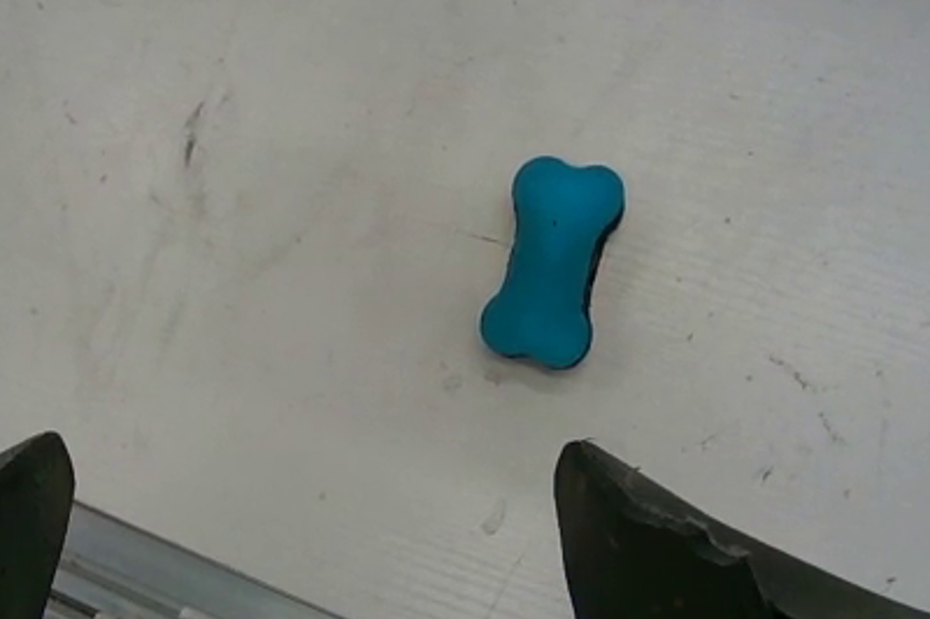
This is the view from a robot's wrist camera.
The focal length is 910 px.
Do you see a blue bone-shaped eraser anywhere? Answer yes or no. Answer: yes
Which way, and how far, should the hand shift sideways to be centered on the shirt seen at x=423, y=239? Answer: This photo doesn't show any shirt.
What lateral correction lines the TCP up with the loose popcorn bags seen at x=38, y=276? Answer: I can't find the loose popcorn bags in this picture.
